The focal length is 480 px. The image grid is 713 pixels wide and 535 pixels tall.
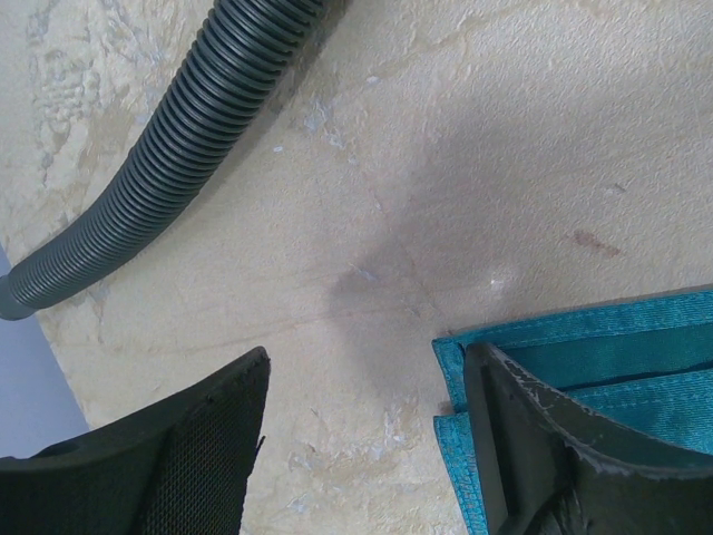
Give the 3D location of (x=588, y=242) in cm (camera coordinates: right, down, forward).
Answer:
(6.3, -0.7, 12.5)

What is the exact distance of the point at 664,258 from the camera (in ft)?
0.38

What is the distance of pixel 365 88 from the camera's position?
14.8cm

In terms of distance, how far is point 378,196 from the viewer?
0.15 meters

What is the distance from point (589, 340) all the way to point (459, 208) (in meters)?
0.05

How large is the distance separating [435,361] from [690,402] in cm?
7.4

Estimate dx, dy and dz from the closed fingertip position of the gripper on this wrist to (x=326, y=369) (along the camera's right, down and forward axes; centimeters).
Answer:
(-1.7, 1.2, 3.4)

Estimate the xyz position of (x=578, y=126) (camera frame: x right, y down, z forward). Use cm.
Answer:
(5.8, -3.7, 12.0)

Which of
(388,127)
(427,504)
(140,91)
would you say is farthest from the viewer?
(140,91)

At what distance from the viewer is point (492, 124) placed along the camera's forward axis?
131mm

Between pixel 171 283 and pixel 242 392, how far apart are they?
0.361 ft

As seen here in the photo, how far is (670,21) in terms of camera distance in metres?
0.10

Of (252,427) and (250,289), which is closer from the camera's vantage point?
(252,427)

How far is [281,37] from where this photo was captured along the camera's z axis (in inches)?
5.42

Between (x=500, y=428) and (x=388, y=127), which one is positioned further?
(x=388, y=127)

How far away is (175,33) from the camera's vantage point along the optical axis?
0.18 m

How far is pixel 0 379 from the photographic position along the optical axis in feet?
0.96

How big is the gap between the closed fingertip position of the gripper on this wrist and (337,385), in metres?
0.04

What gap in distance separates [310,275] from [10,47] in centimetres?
18.0

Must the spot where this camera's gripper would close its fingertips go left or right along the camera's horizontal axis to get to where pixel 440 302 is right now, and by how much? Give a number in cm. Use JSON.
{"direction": "right", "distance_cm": 2.1}

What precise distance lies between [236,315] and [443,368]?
89 millimetres

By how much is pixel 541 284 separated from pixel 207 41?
118 millimetres

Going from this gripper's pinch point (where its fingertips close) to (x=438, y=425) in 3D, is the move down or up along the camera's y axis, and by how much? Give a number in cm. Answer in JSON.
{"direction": "down", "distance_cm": 2.8}

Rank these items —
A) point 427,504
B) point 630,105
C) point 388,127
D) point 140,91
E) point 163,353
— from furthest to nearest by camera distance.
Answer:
point 163,353 > point 140,91 > point 427,504 > point 388,127 > point 630,105

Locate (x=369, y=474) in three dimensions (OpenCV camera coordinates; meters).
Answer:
(0.005, 0.080, 0.184)

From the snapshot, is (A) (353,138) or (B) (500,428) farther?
(A) (353,138)

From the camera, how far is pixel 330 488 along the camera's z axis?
0.646ft
